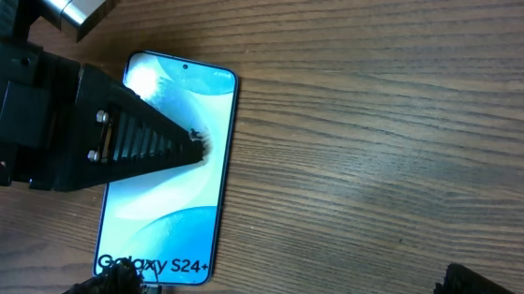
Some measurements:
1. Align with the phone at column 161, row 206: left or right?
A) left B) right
A) left
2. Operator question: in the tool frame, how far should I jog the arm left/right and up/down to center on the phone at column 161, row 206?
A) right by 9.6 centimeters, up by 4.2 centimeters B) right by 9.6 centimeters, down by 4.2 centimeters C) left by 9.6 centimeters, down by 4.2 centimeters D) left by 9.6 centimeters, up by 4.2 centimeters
C) left by 9.6 centimeters, down by 4.2 centimeters
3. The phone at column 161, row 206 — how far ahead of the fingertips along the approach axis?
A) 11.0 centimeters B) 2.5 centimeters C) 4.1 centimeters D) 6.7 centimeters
A) 11.0 centimeters
